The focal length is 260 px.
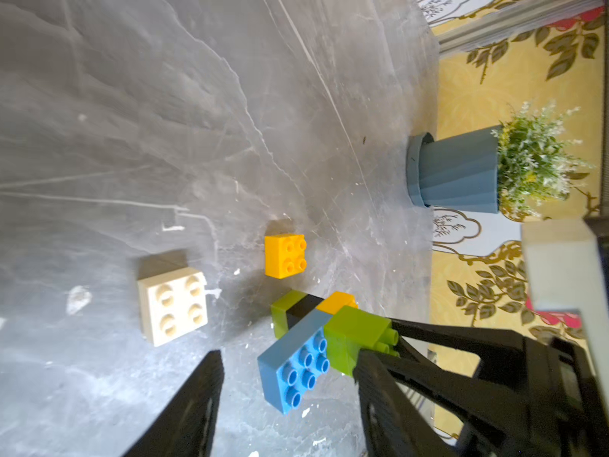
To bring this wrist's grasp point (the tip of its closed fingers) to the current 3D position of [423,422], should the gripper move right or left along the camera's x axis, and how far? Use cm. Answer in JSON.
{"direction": "right", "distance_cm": 3.7}

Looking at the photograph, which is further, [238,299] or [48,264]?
[238,299]

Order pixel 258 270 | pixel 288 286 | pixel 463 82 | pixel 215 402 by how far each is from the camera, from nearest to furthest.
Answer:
pixel 215 402
pixel 258 270
pixel 288 286
pixel 463 82

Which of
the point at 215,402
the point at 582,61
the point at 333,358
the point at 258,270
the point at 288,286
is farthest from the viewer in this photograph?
the point at 582,61

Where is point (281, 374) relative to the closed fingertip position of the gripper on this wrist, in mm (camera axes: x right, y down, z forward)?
(-8, 35, 61)

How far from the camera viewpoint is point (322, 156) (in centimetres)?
27.4

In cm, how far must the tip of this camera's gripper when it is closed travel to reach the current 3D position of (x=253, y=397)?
15.1

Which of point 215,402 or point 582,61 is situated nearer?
point 215,402

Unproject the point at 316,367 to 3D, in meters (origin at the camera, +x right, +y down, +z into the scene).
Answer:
(0.008, 0.091, 0.182)

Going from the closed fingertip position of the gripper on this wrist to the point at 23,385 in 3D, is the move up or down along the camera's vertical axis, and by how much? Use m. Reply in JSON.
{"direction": "down", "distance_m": 0.018}

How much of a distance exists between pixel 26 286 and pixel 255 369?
16.3 cm

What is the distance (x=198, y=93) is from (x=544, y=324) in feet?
2.466

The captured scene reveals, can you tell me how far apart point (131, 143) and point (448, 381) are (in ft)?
0.706

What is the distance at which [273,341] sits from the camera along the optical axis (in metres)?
0.231

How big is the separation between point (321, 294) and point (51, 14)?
275mm

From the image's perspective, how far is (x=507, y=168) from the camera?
403 millimetres

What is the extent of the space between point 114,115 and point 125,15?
5.2 centimetres

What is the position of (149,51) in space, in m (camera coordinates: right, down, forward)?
(-0.090, -0.096, 0.140)

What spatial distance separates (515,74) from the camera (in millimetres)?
587

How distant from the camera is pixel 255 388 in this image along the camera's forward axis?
217 millimetres

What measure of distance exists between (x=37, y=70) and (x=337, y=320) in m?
0.214

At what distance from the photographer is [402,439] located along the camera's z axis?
0.064 meters

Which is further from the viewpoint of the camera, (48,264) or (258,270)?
(258,270)

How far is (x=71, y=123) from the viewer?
0.114m

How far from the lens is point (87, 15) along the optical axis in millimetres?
117

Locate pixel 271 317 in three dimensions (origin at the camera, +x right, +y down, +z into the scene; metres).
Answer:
(-0.030, 0.074, 0.228)

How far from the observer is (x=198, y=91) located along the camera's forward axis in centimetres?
16.4
